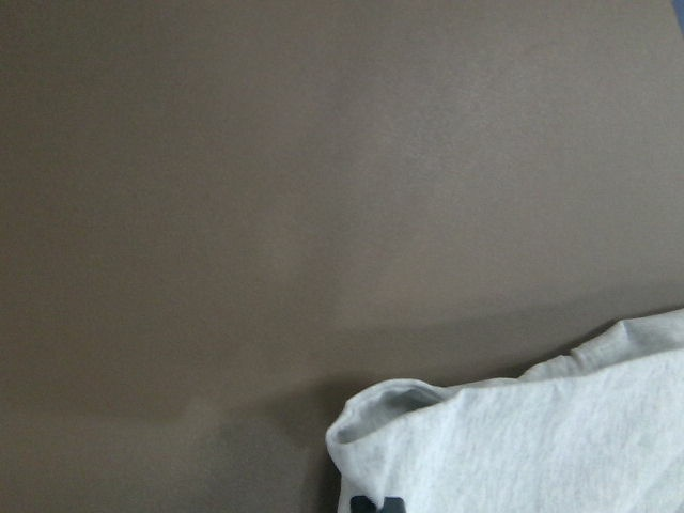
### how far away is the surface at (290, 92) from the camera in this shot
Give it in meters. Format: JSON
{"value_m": 0.154}

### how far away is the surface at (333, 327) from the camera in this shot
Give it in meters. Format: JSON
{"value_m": 0.174}

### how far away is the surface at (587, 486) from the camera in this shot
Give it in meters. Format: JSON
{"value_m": 0.213}

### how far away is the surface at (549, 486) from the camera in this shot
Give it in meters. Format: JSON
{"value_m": 0.206}

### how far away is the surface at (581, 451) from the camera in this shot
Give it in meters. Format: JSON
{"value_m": 0.210}

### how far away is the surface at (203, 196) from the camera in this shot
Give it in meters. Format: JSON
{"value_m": 0.147}

